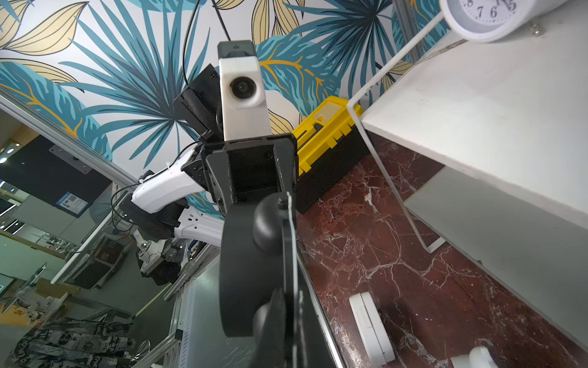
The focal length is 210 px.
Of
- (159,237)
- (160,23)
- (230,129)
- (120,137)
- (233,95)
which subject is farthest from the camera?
(120,137)

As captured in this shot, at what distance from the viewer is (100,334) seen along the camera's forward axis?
6.258ft

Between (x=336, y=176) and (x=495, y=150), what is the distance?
553 mm

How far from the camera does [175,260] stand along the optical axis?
1.244 meters

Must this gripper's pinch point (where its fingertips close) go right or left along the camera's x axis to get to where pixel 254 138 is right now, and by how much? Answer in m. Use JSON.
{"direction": "left", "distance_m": 0.036}

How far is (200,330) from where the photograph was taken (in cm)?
68.4

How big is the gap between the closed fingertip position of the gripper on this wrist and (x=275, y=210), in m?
0.041

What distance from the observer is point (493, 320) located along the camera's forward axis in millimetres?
313

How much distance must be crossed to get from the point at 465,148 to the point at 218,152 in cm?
19.5

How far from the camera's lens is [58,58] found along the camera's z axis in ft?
1.665

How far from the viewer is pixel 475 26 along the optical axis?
18.2 centimetres

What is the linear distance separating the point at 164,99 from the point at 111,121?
0.534 feet

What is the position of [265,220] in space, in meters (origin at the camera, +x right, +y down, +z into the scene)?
(-0.013, 0.020, 0.112)

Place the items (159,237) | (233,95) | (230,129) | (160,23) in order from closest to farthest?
(233,95)
(230,129)
(159,237)
(160,23)

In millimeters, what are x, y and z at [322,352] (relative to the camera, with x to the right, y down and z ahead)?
(10, 47, 61)

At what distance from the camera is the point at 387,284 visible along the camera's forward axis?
16.95 inches

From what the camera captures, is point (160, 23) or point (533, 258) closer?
point (533, 258)

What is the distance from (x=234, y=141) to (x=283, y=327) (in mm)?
167

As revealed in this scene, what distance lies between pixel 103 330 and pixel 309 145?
8.770ft

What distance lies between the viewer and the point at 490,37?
0.168 m

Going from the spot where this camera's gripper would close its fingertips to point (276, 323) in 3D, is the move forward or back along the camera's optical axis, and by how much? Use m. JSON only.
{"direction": "back", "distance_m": 0.023}

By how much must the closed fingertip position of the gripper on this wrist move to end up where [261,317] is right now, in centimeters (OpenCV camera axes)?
(-1.5, 1.6, 1.3)

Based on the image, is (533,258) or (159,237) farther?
(159,237)

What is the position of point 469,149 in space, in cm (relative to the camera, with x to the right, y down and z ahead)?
(12.4, -2.0, 14.1)

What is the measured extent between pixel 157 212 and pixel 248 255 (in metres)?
0.418

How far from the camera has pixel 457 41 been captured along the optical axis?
0.211 m

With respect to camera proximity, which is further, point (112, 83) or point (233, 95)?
point (112, 83)
